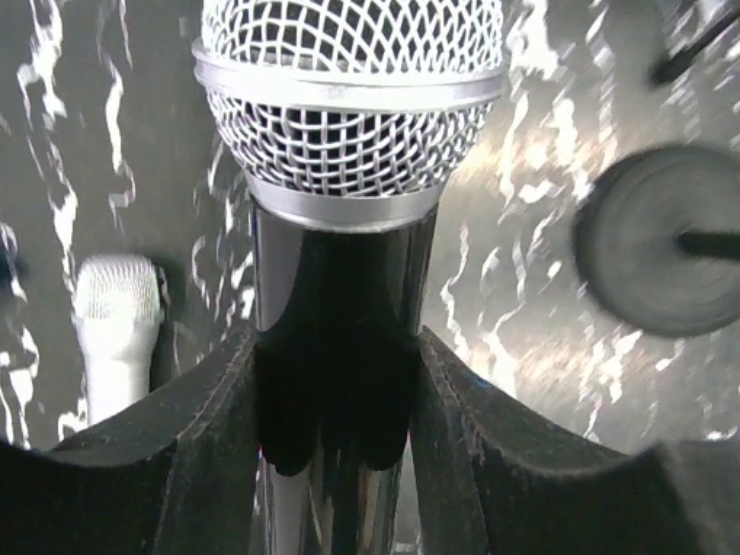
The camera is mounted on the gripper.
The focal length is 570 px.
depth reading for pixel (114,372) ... 0.311 meters
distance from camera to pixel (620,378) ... 0.357 meters
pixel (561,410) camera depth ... 0.360 meters
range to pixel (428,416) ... 0.106 meters
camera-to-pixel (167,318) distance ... 0.347 meters
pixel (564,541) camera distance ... 0.052 meters
